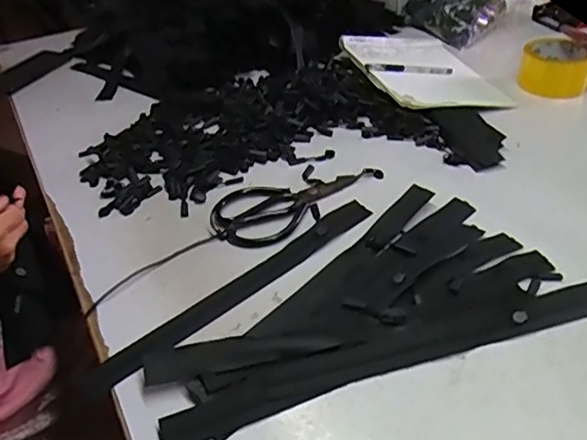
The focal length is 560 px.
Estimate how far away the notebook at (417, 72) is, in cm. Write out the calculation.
Endpoints: (340, 37), (515, 105)
Real span: about 31.0 cm
Span in pixels = sqrt((515 - 340)^2 + (105 - 37)^2) = 188 px
Depth = focal length * real span / span in pixels = 560 * 31.0 / 188 = 92.3 cm
